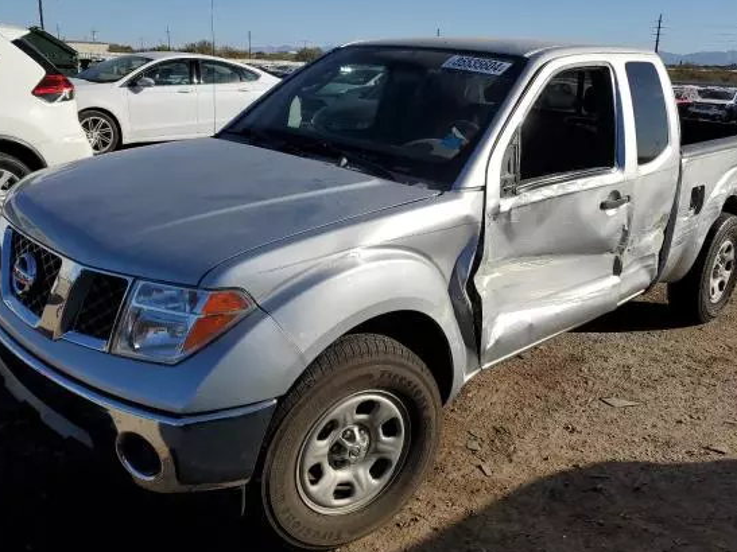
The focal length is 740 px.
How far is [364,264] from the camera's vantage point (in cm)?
252

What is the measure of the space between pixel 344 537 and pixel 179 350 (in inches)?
39.4

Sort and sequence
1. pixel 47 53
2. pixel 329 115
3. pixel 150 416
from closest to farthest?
1. pixel 150 416
2. pixel 329 115
3. pixel 47 53

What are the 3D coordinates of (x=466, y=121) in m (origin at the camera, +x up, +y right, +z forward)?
(0.67, 0.43, 3.21)

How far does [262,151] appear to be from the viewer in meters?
3.46

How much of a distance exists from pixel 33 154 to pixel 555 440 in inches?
185

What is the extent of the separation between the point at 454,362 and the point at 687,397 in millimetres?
1917

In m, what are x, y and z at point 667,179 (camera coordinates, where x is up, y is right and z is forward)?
(0.54, 1.66, 4.08)

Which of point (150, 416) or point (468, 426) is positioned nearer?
point (150, 416)

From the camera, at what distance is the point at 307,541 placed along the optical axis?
262 cm

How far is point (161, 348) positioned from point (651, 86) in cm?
318

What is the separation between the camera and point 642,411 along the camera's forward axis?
13.0ft

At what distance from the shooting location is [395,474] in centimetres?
287

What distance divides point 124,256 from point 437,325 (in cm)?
115

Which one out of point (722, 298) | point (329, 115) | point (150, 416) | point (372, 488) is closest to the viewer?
point (150, 416)

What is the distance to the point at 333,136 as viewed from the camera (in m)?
3.49

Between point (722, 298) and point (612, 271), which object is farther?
point (722, 298)

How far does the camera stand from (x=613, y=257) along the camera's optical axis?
149 inches

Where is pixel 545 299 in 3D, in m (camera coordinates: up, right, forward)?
(-0.11, 0.81, 3.39)

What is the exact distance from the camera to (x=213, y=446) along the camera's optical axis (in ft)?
7.28

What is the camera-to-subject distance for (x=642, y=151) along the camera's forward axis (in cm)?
390

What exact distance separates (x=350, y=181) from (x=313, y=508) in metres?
1.26

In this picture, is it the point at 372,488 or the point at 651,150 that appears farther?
the point at 651,150
